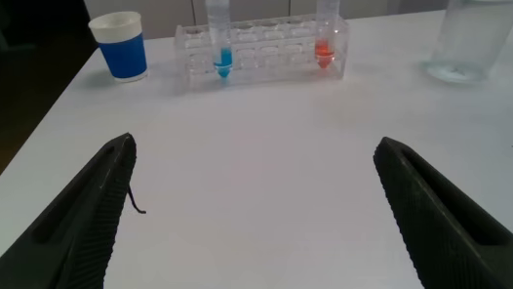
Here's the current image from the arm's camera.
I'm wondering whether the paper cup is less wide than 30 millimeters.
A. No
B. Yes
A
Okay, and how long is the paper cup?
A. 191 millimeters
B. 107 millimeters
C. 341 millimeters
B
